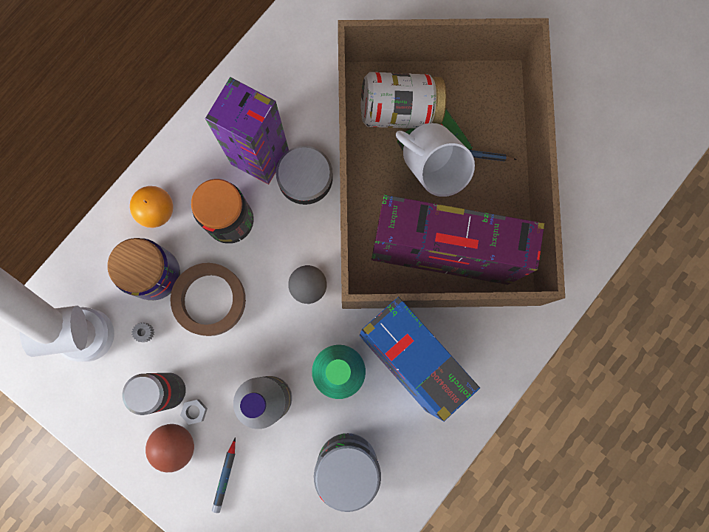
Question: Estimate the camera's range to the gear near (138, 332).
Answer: around 1020 mm

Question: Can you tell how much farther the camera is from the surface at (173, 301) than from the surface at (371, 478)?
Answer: around 151 mm

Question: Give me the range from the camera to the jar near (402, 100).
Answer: around 973 mm

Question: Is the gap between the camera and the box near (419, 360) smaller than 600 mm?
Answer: no

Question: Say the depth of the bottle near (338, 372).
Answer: around 826 mm

